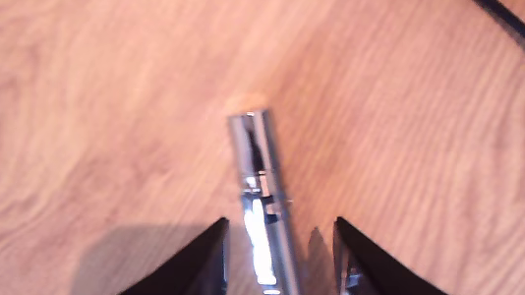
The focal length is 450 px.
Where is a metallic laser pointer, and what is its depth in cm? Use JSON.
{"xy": [264, 208], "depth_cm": 16.2}
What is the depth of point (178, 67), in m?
0.16
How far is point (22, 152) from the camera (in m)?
0.15
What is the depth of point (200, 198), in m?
0.17
